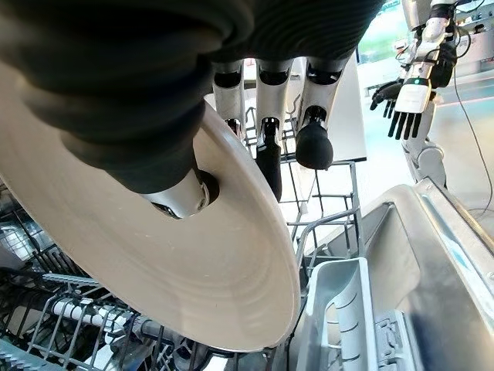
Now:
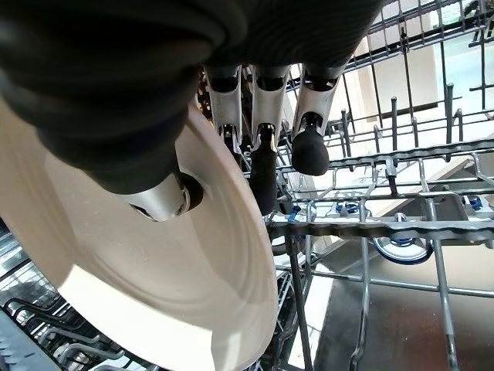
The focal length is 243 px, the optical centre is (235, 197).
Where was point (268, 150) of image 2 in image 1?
moved
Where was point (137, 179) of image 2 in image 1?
on the gripper
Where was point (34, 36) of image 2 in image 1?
on the gripper
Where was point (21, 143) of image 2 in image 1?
out of view
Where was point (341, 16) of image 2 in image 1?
on the gripper
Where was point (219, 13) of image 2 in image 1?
on the gripper
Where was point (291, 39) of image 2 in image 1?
on the gripper
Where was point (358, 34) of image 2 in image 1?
on the gripper
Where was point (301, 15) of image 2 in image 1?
on the gripper
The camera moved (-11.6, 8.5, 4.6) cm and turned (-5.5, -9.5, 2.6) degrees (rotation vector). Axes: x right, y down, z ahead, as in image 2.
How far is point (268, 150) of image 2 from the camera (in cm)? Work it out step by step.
Match in image 1: it moved, so can't triangulate
Depth by eye ≈ 14.4 cm
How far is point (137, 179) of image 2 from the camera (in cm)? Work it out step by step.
Match in image 1: it moves with the camera, so can't triangulate
Depth by eye ≈ 7.2 cm
